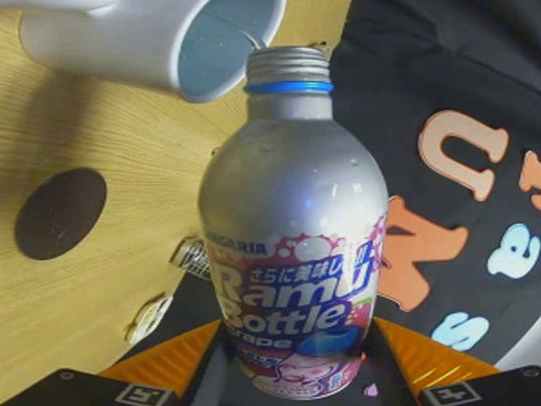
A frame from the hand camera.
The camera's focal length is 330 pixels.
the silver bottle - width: 54mm.
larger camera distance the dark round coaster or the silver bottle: The dark round coaster.
